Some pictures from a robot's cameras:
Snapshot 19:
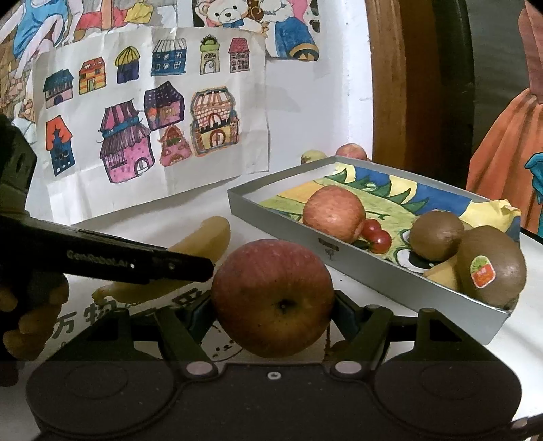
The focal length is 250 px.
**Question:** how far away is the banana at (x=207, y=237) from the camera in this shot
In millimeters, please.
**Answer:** 204 millimetres

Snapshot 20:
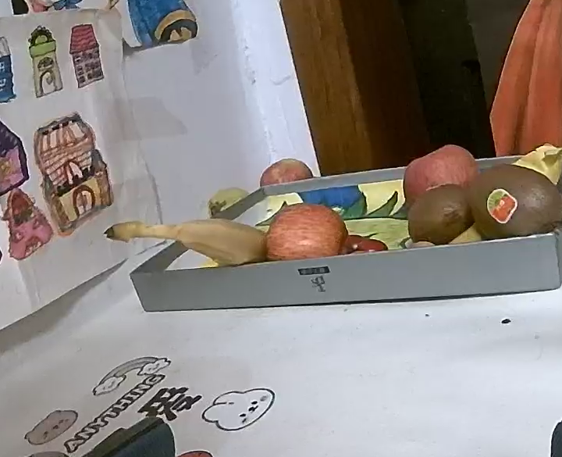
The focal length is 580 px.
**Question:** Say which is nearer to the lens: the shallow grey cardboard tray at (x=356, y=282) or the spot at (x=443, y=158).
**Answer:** the shallow grey cardboard tray at (x=356, y=282)

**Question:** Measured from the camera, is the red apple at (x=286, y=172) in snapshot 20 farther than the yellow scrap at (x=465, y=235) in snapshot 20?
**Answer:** yep

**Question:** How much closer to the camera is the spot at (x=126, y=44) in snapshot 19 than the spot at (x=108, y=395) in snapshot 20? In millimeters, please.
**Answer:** 143 millimetres

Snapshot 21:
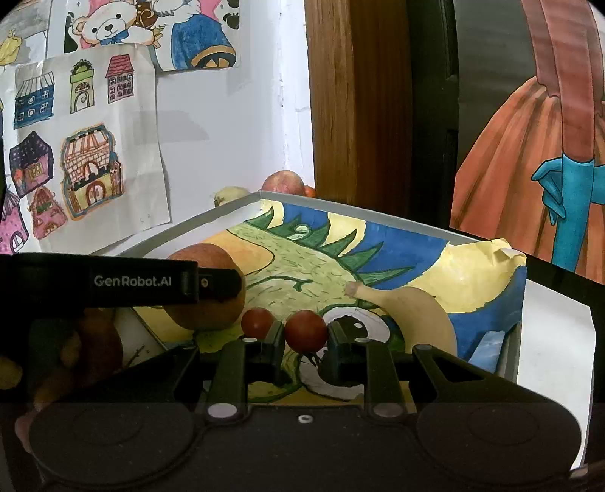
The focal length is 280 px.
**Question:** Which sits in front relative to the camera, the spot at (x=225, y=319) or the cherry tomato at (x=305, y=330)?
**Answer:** the cherry tomato at (x=305, y=330)

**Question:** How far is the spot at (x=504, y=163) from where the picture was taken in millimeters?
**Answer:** 410 millimetres

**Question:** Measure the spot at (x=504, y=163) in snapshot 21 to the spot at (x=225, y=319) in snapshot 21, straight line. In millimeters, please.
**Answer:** 531 millimetres

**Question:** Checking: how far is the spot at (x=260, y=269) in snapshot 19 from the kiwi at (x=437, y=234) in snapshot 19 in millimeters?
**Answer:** 179 millimetres

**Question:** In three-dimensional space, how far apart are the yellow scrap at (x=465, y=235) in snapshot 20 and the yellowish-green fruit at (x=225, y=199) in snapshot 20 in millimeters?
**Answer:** 348 millimetres

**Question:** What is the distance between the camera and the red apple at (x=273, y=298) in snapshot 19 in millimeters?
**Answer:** 107 millimetres

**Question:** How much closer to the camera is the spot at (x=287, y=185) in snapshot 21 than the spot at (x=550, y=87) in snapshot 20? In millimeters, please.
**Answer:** 370 millimetres

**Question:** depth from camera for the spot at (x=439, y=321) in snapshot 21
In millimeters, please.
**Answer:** 159 millimetres

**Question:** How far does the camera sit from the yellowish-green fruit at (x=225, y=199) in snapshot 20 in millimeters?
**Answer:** 671 millimetres

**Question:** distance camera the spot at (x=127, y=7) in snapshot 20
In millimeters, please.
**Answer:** 592 millimetres

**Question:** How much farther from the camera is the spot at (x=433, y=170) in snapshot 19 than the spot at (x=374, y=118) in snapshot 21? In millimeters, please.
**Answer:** 165 millimetres

